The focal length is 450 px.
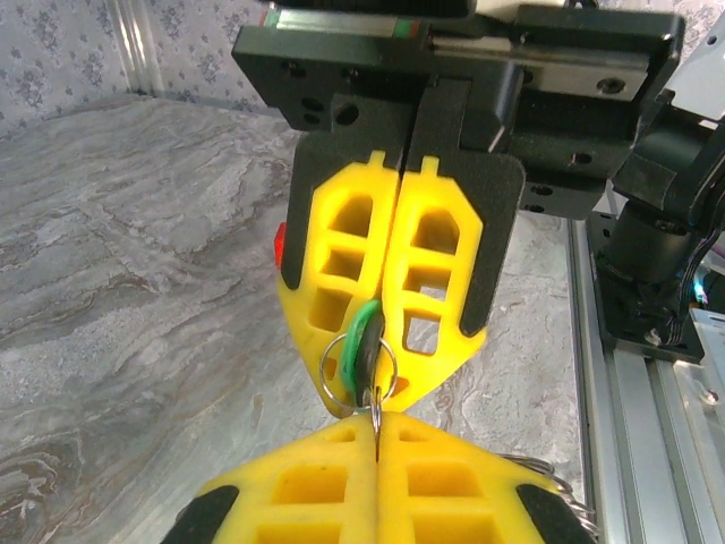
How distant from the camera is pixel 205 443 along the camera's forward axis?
257mm

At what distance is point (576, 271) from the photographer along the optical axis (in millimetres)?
408

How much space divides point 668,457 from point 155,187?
0.514 m

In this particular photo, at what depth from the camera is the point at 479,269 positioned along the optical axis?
0.317 feet

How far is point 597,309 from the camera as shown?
1.198 feet

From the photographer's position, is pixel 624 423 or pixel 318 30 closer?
pixel 318 30

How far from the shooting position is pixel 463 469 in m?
0.070

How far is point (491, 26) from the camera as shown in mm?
99

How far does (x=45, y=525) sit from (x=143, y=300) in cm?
16.5

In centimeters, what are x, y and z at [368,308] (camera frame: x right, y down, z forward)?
(0.0, 0.8, 10.2)

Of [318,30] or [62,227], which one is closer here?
[318,30]

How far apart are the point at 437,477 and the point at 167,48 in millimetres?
879

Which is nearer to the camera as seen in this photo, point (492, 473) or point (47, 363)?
point (492, 473)

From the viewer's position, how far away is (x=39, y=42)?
617mm

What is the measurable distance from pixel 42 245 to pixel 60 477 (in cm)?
24.3

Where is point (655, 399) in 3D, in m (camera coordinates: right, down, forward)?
(0.196, 0.086, 0.300)

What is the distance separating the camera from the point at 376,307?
0.337 feet

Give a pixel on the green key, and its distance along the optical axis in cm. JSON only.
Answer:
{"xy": [363, 346], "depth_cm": 10.1}
